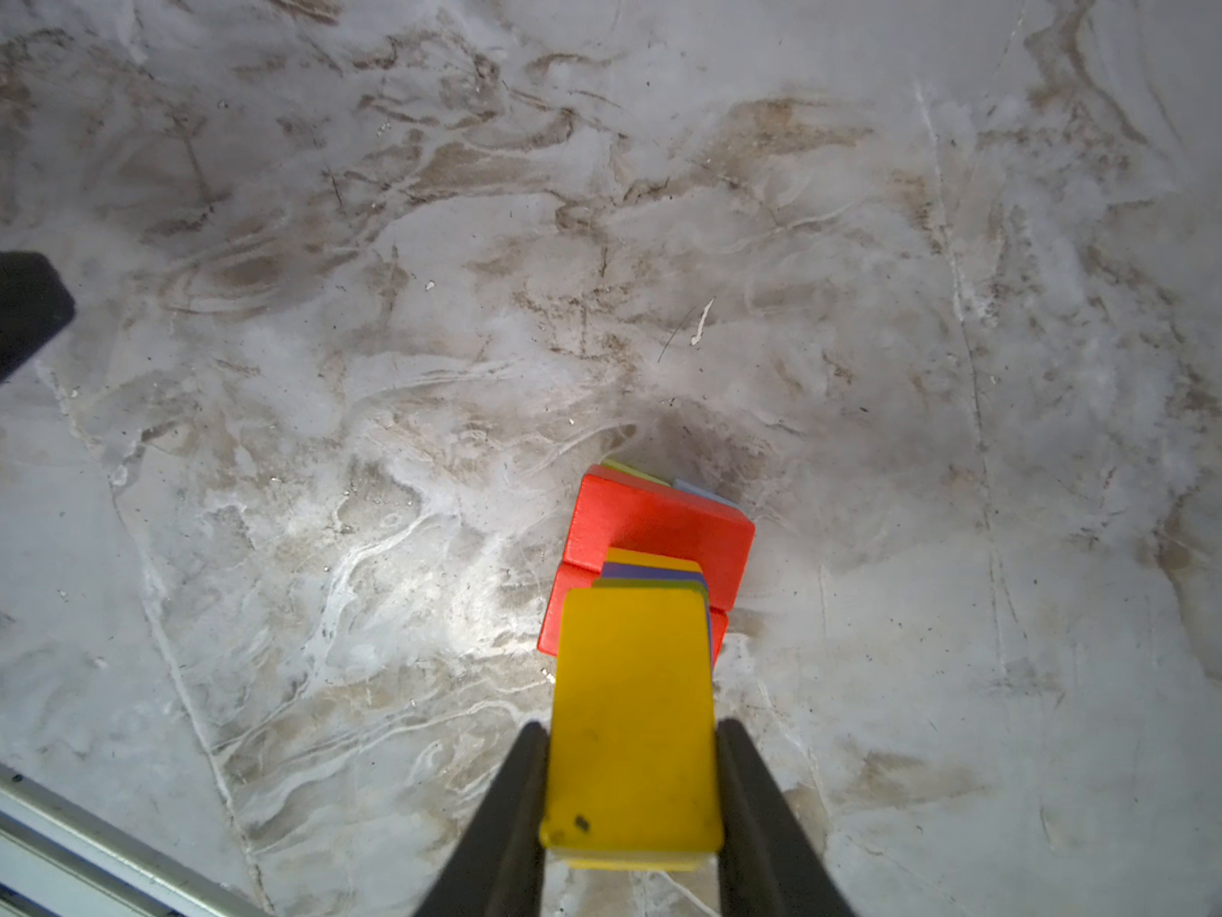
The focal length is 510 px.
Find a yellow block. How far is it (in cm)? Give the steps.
Pixel: (630, 813)
Endpoints: (551, 728), (713, 728)
Size in pixels = 713 - 551 = 162 px
True size ≈ 2.8 cm
Distance = focal length * true size / size in pixels = 510 * 2.8 / 162 = 8.8 cm
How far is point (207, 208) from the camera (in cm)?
20.7
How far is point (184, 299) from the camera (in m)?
0.21
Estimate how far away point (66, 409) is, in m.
0.21
